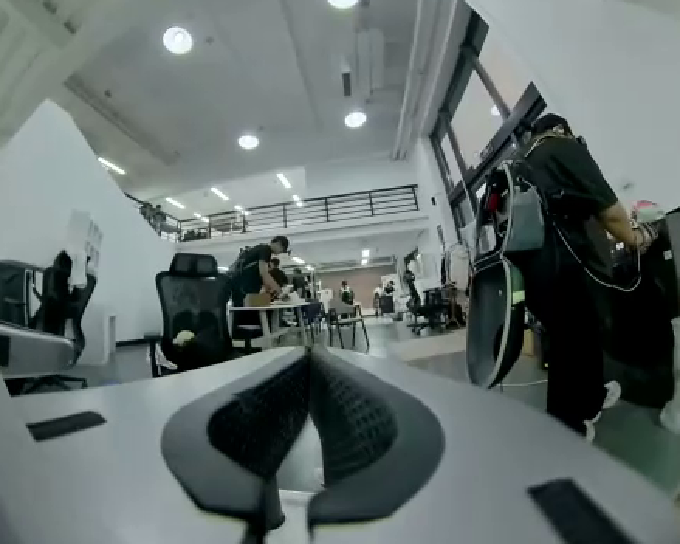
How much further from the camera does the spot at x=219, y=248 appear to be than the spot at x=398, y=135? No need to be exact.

85 centimetres

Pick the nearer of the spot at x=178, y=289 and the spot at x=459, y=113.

the spot at x=178, y=289

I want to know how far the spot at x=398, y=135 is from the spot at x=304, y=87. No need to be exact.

278 centimetres

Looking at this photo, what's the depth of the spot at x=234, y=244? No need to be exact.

639 centimetres

